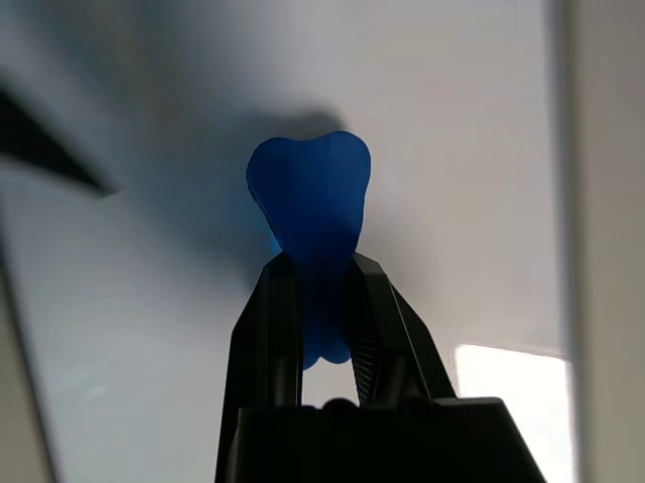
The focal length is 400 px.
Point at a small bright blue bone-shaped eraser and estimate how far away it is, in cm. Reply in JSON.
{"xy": [307, 185], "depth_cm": 12.5}
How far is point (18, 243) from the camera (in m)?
0.15
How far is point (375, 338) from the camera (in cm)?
9.5
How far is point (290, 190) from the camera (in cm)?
12.4
